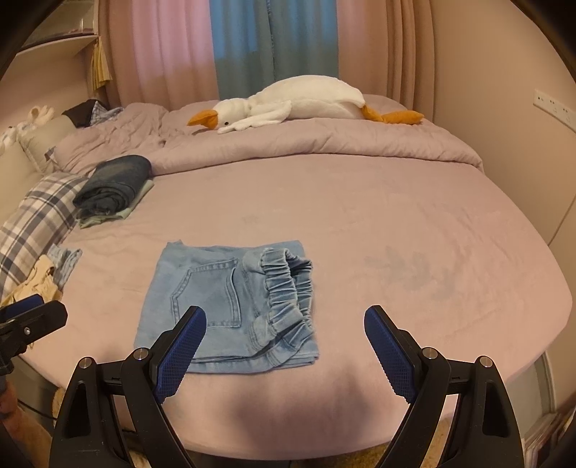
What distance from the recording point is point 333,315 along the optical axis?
0.882 feet

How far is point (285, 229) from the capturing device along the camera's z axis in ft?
1.302

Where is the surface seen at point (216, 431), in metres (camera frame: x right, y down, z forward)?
(-0.076, 0.200, 0.171)

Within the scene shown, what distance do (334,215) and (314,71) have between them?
120.4cm

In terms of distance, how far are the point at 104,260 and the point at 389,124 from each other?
978 millimetres

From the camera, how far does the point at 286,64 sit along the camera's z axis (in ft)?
3.298

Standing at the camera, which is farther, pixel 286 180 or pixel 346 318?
pixel 286 180

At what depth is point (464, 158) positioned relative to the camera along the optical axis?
0.583m

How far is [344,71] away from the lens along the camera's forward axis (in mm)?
1068

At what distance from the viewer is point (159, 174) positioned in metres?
0.629

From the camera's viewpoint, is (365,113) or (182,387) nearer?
(182,387)

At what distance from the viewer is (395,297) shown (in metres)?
0.276

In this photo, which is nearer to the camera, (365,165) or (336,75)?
(365,165)

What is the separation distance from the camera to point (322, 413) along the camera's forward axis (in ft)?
0.602

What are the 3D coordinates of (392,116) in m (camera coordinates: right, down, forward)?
(0.423, -0.519, 0.702)

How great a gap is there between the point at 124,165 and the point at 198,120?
1.165 ft

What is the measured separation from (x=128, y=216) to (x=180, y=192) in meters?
0.164

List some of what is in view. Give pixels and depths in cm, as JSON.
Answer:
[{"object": "bed", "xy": [396, 223], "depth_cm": 38.6}, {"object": "light denim pants", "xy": [230, 306], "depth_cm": 25.8}, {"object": "plush goose", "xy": [288, 103], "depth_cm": 67.7}]
